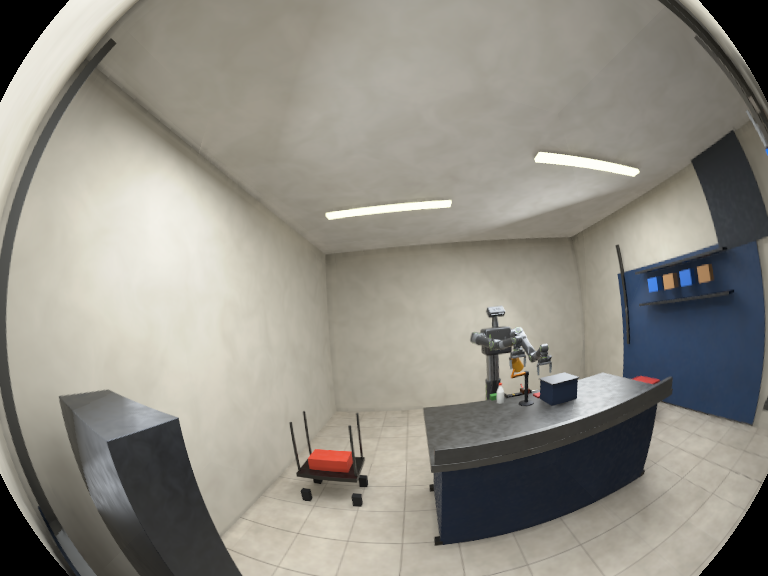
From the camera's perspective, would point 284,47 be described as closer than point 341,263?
Yes

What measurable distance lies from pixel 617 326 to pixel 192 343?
5567 millimetres

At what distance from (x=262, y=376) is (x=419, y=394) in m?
2.937

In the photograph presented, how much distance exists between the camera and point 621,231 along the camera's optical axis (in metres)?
2.811

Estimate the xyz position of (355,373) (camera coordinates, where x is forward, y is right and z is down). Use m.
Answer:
(4.470, -0.517, 1.550)

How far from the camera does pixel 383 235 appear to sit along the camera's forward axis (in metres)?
4.002

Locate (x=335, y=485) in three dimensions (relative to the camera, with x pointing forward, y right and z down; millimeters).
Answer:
(2014, -486, 1978)

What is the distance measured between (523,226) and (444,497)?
4.000 meters

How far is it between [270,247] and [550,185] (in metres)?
3.313

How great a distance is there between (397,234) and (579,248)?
3.734 m

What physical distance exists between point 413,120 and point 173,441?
208.3 centimetres

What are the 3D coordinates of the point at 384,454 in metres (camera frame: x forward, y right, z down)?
(2.684, 0.006, 2.030)

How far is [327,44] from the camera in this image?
0.857 m

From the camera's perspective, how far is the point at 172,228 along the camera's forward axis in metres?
1.278

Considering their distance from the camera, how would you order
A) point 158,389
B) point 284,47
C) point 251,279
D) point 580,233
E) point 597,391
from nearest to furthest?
point 284,47 → point 158,389 → point 597,391 → point 251,279 → point 580,233

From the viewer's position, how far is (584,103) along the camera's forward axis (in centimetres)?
109.3

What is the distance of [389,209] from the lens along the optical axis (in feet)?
9.625

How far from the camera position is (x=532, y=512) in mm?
1082

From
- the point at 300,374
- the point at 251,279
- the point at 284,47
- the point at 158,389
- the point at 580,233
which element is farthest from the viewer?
the point at 580,233

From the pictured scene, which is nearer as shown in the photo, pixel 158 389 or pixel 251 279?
pixel 158 389

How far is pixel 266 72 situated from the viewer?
0.956 meters

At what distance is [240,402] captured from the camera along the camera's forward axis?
6.027 ft

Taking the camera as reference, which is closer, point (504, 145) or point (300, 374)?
point (504, 145)
